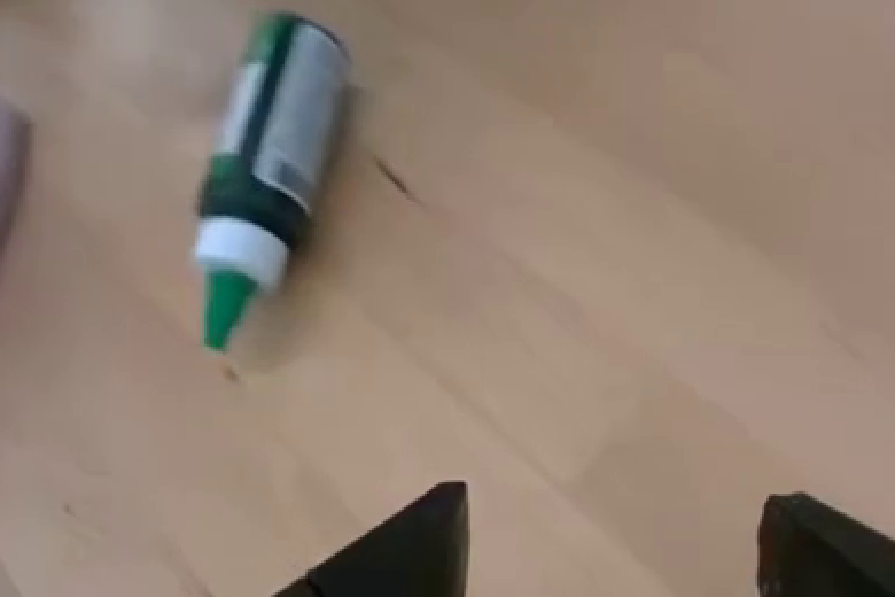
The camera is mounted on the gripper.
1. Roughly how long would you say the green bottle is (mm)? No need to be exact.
118 millimetres
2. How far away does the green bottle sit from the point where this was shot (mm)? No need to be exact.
241 millimetres
